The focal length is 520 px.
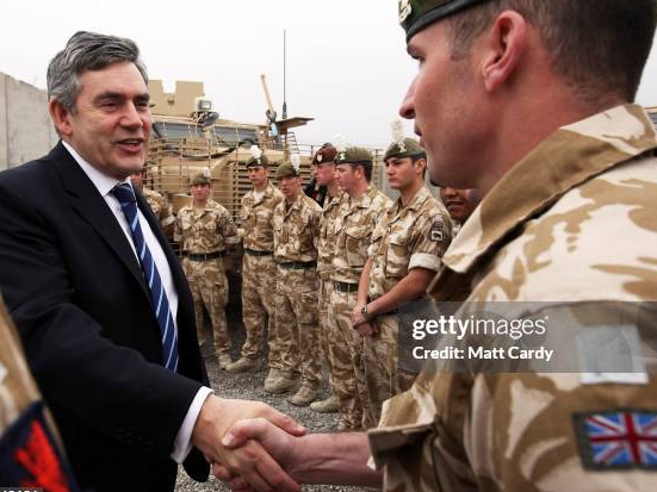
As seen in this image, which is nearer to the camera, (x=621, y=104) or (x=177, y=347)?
(x=621, y=104)

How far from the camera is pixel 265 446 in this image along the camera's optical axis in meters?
1.48

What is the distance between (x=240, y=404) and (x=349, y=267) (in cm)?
343

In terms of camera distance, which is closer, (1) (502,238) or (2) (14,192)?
(1) (502,238)

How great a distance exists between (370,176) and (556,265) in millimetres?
4833

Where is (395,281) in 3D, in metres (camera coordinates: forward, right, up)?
(3.96, 0.51, -0.27)

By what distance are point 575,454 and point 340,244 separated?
4526 mm

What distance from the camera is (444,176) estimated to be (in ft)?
3.77

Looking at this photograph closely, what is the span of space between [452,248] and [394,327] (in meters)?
3.09

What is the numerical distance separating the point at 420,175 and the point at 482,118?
3.22 meters

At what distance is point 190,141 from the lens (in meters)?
9.14

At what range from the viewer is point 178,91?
14.0 meters

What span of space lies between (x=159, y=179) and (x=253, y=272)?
273 centimetres

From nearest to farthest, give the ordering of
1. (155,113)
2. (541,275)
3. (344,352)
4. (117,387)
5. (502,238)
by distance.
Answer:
(541,275), (502,238), (117,387), (344,352), (155,113)

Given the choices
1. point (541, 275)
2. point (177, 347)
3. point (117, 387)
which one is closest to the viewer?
point (541, 275)

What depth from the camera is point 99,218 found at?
1663mm

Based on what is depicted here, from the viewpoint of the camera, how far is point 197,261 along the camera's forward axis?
275 inches

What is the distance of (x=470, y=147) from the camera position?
1.06 metres

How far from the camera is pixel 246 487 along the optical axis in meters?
1.55

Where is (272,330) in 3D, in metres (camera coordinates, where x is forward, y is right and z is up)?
(6.38, -0.69, -1.04)

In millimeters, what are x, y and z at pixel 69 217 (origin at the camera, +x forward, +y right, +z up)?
(1610, -800, 88)

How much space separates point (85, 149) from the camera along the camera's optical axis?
181cm

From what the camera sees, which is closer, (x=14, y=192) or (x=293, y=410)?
(x=14, y=192)
